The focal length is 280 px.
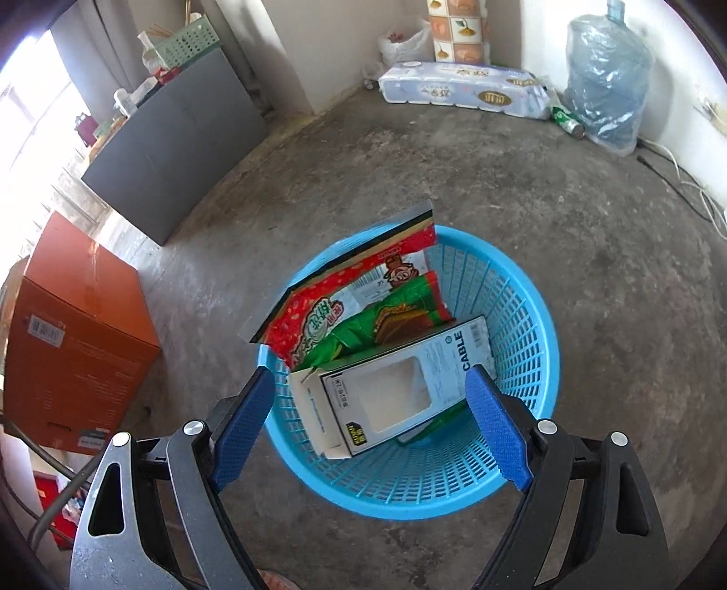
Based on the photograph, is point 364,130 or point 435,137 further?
point 364,130

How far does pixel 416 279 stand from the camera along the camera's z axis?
253mm

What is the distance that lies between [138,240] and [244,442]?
3.905 feet

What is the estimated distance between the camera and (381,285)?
24.7 centimetres

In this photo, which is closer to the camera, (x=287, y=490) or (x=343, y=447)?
(x=343, y=447)

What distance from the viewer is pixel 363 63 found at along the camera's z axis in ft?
2.497

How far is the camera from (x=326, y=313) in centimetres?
24.5

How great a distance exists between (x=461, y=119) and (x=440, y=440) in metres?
0.762

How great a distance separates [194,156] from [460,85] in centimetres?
81.4

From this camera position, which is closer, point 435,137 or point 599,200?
point 599,200

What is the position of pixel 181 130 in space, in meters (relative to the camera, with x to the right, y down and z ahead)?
(-0.557, -0.491, 0.565)

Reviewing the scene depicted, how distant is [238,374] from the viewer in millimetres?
476

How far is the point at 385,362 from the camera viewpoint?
0.242m

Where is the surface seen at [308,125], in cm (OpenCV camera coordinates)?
(-20.7, -56.8, 77.6)

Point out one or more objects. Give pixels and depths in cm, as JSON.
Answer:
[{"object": "blue basket", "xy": [536, 318], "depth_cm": 19.5}, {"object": "white box", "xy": [400, 390], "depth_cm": 24.1}]

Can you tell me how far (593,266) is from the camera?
15.55 inches

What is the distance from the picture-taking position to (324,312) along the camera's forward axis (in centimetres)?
24.3

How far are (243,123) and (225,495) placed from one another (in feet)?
3.330
